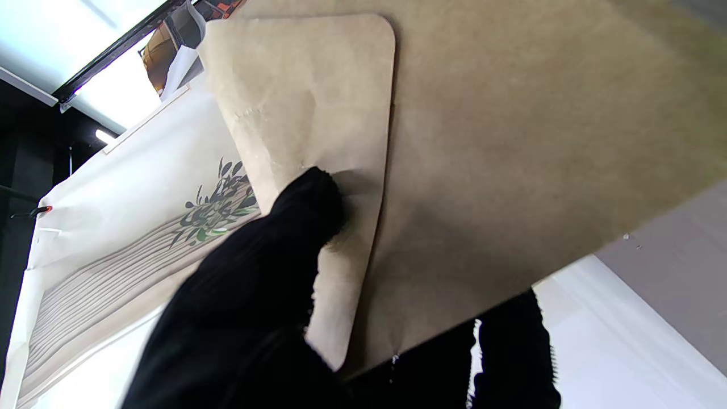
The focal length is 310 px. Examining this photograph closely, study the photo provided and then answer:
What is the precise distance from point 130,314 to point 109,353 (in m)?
0.07

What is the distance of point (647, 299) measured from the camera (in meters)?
0.37

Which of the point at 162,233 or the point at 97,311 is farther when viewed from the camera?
the point at 162,233

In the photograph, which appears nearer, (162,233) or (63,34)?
(162,233)

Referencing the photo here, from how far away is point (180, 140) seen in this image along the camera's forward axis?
3.210 ft

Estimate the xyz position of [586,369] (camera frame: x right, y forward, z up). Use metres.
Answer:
(0.286, 0.372, -0.193)

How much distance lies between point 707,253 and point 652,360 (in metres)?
0.18

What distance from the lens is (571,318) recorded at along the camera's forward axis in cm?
40.1

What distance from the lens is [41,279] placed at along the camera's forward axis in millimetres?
822

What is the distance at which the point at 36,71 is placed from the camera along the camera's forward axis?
252.3 centimetres

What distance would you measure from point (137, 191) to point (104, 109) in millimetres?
2774

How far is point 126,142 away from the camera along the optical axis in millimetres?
1061

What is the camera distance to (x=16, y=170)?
2.34 m

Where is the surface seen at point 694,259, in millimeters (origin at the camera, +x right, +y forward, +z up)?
(306, 271, -44)

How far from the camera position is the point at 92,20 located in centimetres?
245.3

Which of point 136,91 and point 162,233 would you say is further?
point 136,91

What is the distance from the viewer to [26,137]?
255.0cm

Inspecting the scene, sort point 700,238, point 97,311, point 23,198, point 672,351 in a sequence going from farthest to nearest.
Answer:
point 23,198
point 97,311
point 672,351
point 700,238

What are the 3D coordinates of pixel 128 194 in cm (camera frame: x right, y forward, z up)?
(-67.8, 93.5, 4.8)

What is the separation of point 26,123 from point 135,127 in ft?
8.39

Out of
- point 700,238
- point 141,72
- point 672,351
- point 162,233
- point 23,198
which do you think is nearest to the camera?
point 700,238

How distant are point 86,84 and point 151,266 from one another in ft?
9.96

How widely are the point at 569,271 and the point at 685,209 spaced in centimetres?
20.2
